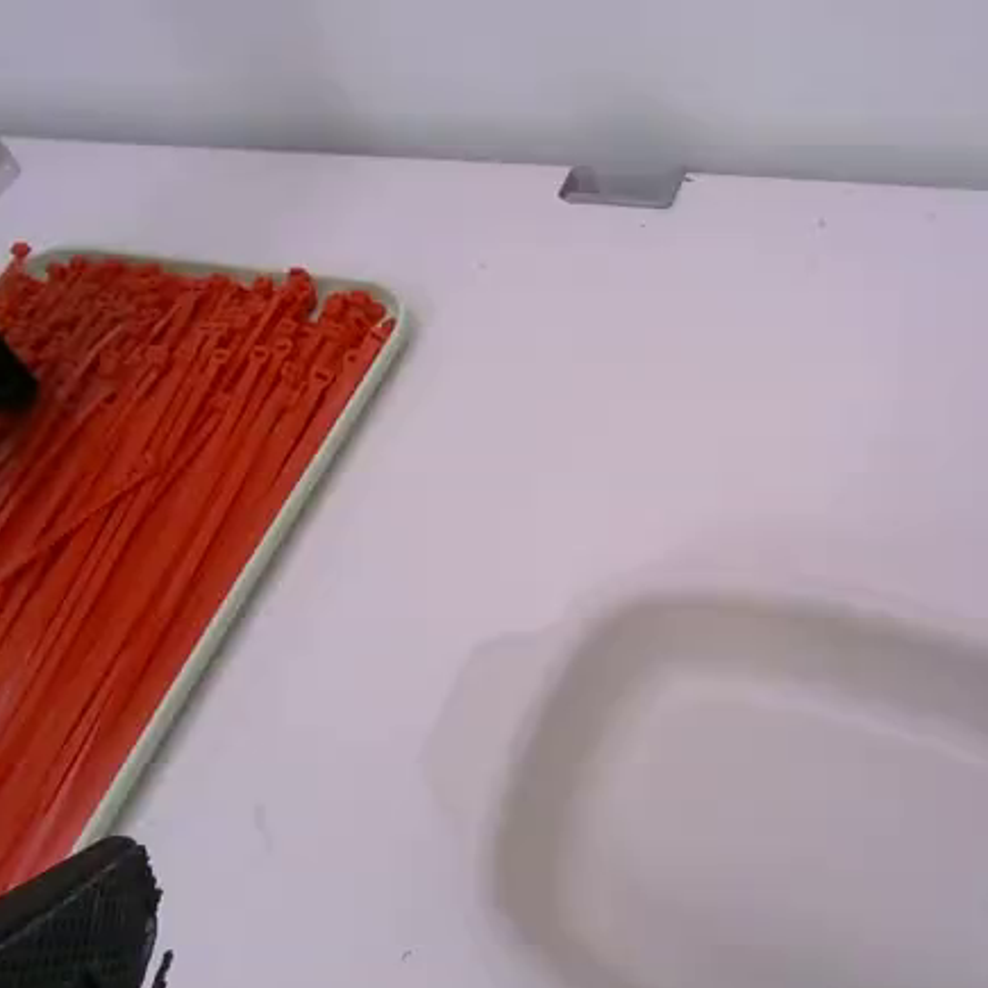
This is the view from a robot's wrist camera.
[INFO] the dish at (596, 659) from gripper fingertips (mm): 195
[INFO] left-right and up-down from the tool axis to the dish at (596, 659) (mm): right by 5, down by 84
